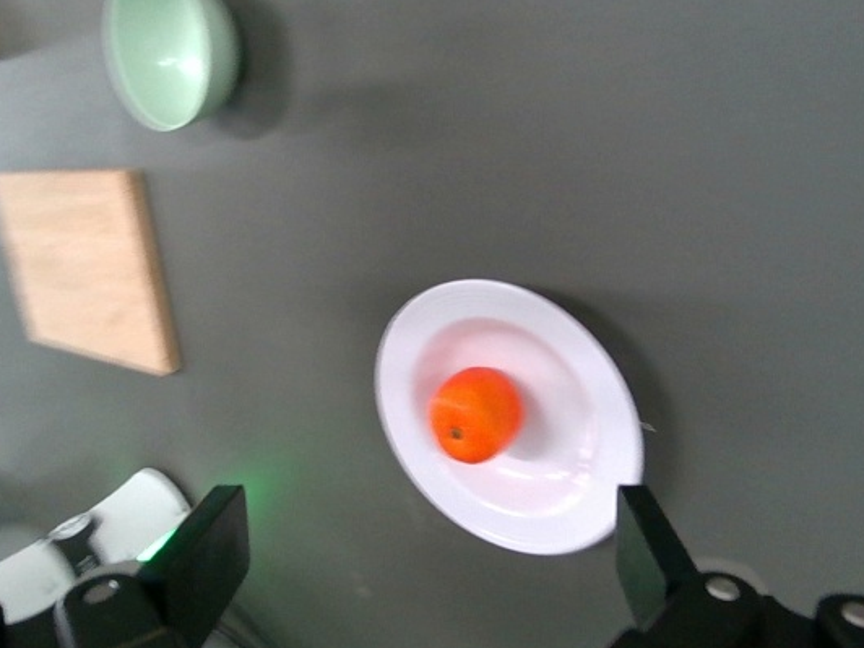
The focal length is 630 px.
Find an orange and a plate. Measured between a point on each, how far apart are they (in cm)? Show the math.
Orange: pixel (476, 411), depth ≈ 44.2 cm
Plate: pixel (541, 497), depth ≈ 47.4 cm
Gap across the image ≈ 8.7 cm
Depth gap = 47.4 − 44.2 = 3.2 cm
Distance = √(gap across the image² + depth gap²) = √(8.7² + 3.2²) = 9.3 cm
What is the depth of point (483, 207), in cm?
45.6
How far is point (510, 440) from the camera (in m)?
0.465
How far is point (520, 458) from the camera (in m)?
0.478
